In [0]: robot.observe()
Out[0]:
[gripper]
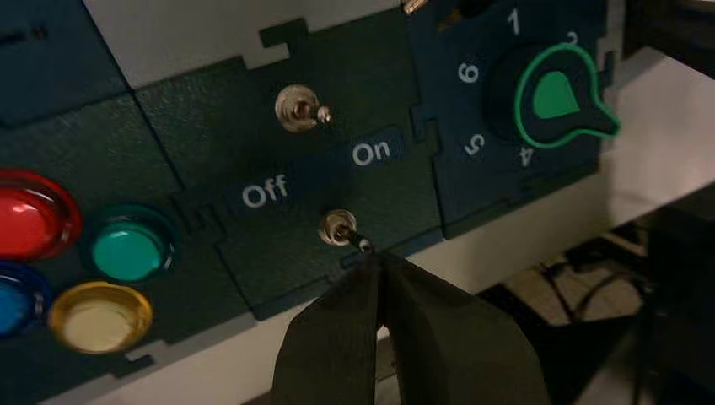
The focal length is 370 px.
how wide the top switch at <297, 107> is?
17 mm

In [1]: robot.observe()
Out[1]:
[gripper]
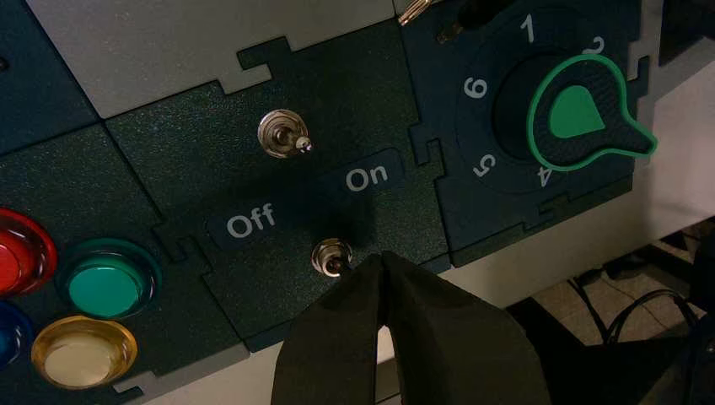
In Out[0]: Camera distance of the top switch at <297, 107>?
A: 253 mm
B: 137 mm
B

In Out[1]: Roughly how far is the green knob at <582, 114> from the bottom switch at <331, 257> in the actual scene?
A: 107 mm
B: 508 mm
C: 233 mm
A

